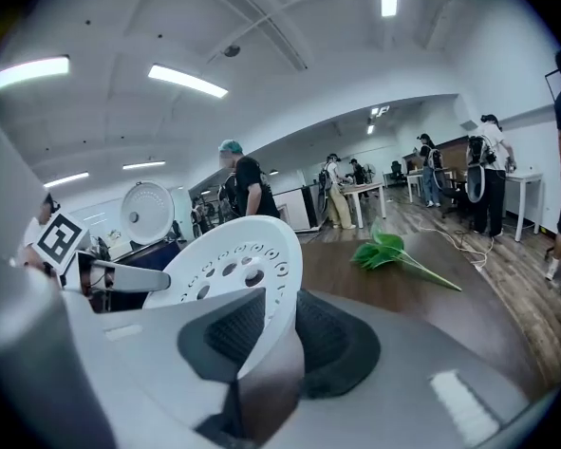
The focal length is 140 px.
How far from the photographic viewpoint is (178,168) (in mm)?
4812

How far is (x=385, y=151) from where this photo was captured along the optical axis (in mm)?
4063

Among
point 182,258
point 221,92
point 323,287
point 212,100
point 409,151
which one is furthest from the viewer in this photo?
point 409,151

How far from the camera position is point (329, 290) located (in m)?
0.331

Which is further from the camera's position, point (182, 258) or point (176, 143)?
point (176, 143)

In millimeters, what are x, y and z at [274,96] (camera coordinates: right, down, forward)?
(-126, -2665, 2372)

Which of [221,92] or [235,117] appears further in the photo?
[235,117]

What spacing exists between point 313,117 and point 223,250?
2.951 meters

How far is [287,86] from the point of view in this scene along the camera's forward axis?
2.185 m

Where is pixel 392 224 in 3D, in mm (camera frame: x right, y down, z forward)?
(1978, 13, 2158)

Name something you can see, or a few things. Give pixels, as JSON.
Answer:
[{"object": "tray", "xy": [236, 264]}]

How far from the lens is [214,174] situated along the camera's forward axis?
158.63 inches

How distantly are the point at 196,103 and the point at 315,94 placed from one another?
2.684 meters

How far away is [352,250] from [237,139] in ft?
12.321

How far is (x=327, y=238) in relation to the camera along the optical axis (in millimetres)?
2450

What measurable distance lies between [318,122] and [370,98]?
3.356 ft

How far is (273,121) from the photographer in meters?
2.609

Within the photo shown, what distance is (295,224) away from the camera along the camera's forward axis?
3101mm
